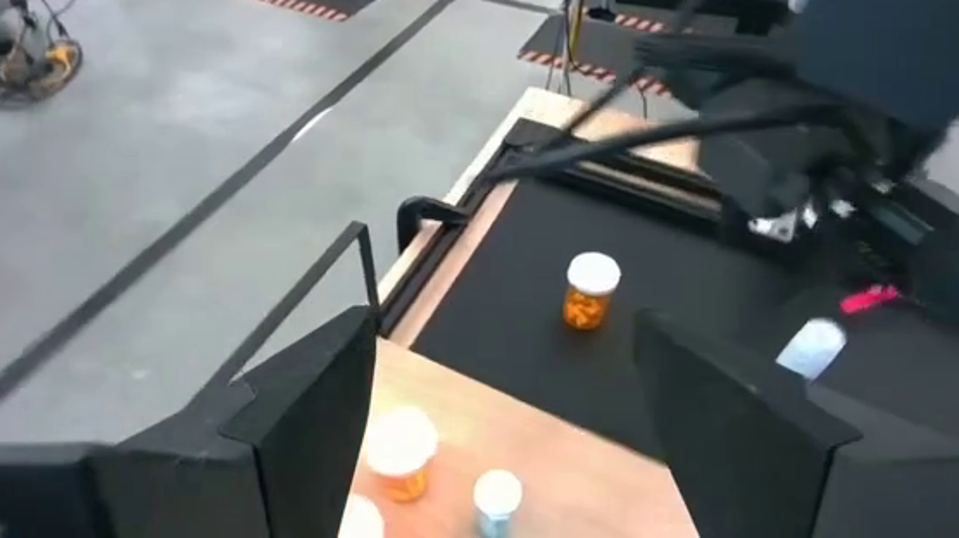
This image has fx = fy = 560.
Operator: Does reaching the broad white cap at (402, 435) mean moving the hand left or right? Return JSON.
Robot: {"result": "left"}
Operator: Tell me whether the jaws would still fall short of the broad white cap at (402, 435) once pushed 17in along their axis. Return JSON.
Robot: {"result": false}
